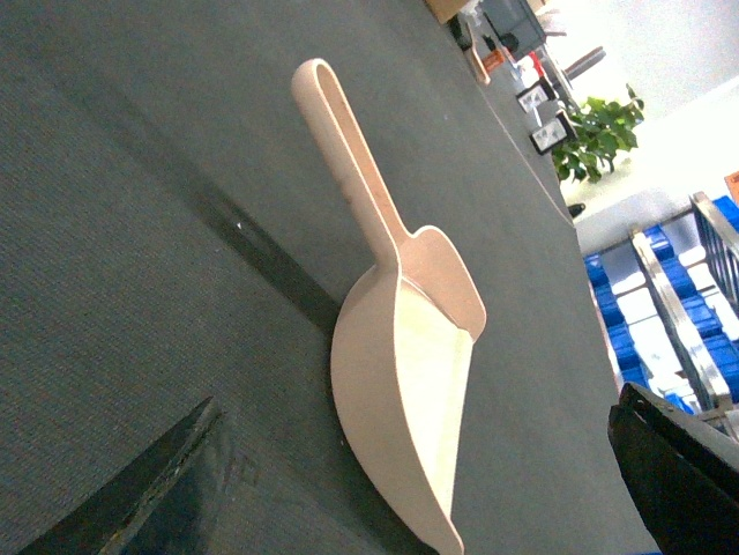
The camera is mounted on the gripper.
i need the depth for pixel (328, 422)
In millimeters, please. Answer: 284 millimeters
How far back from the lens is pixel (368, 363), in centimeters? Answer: 25.9 centimeters
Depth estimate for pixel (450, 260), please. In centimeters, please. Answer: 41.2 centimeters
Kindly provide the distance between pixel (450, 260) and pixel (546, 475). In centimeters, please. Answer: 29.6 centimeters
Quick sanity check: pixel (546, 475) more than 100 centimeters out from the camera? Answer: no
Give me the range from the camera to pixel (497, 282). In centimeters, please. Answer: 66.9 centimeters
